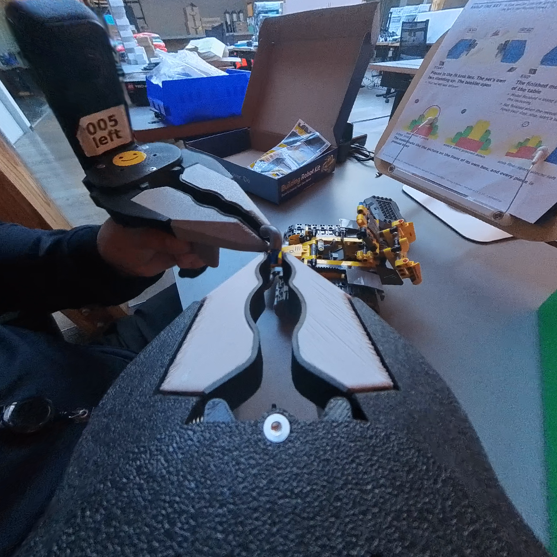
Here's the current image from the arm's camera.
| direct distance the yellow brick vehicle @ 361,250–the surface at 232,41 (m) | 6.404 |
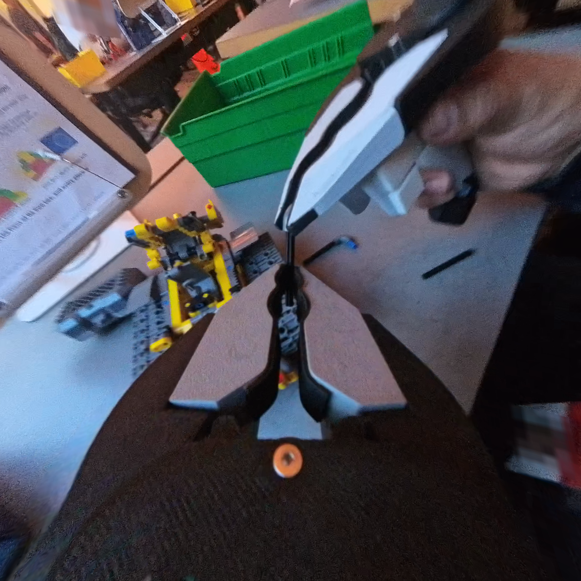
| direct distance the thin black axle @ 290,248–the sign board @ 53,176 (m) | 0.368 |
